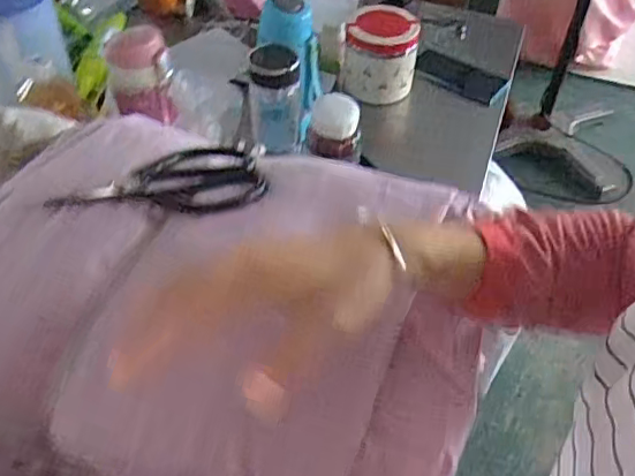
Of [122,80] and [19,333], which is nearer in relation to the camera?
[19,333]

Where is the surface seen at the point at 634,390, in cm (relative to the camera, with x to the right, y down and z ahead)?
(14.9, 7.2, 30.4)

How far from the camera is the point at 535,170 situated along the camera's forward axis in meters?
1.957

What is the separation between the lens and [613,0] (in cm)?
209.9

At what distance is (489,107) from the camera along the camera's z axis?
1070 millimetres

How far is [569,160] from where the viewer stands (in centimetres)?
203.2

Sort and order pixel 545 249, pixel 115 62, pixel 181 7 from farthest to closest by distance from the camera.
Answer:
pixel 181 7 → pixel 115 62 → pixel 545 249

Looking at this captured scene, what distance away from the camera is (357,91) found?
104.2 centimetres

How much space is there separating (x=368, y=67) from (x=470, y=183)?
432 mm

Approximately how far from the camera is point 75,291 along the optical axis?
0.476m

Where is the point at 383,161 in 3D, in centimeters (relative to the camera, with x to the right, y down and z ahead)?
(12.5, -14.5, 122.4)

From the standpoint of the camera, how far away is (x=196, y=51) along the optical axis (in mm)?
978

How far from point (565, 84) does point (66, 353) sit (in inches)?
84.84

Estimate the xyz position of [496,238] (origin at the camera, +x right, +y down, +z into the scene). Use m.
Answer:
(0.106, 0.000, 0.380)

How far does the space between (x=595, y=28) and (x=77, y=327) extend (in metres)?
2.240

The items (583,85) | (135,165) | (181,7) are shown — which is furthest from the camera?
(583,85)

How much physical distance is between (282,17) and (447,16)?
471mm

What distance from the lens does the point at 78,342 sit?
48.0 centimetres

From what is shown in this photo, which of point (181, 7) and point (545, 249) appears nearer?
point (545, 249)

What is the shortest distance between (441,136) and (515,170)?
2.793ft

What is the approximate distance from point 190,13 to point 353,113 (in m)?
0.461

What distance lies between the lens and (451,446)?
40.8 cm

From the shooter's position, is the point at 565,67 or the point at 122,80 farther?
the point at 565,67
